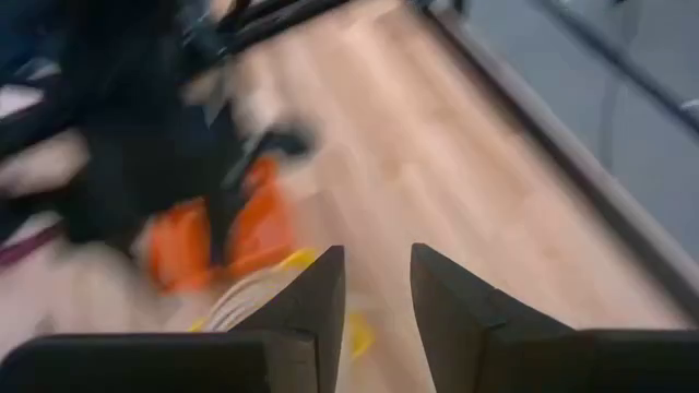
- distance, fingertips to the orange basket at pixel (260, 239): 33.9 cm
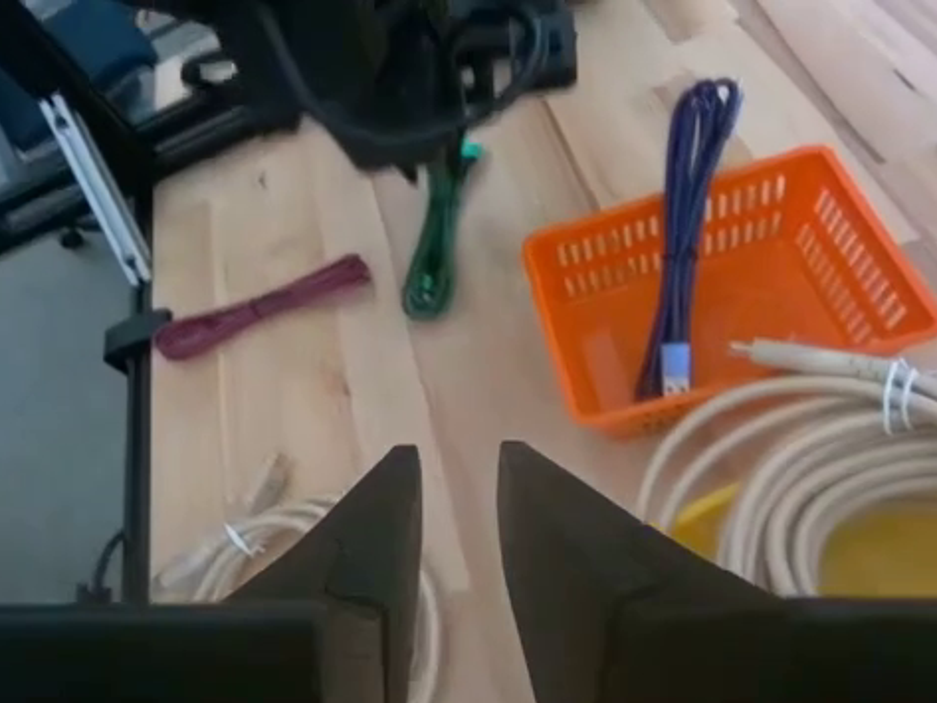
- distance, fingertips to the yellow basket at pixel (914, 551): 26.5 cm
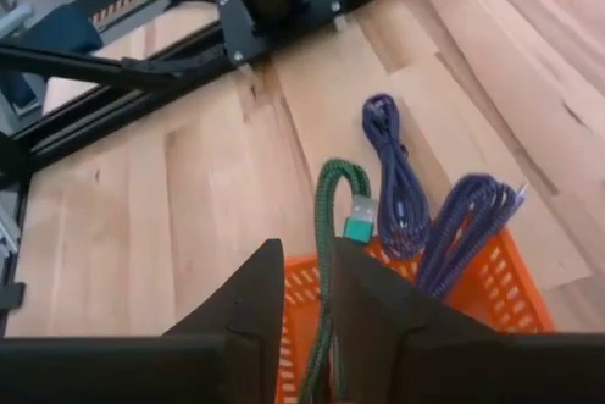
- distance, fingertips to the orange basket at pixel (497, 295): 16.5 cm
